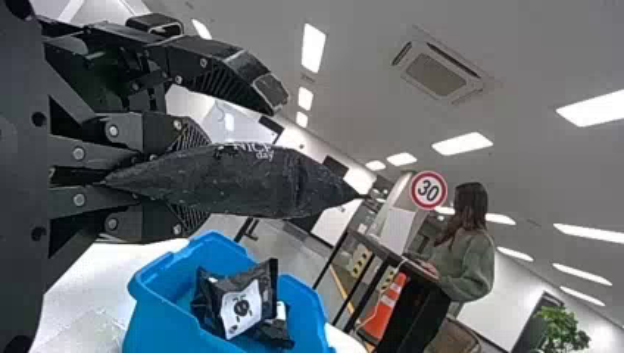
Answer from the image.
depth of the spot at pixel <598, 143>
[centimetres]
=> Around 279.9 centimetres.
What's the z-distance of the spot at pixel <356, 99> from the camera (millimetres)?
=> I'd estimate 4527 millimetres.
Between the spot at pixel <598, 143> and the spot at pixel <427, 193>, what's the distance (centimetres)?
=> That's roughly 163.8 centimetres.
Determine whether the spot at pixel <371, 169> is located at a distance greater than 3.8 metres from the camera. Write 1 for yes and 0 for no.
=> 1
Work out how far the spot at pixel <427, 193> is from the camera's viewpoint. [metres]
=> 3.851 metres or so.
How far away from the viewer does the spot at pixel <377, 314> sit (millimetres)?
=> Somewhere near 3509 millimetres.
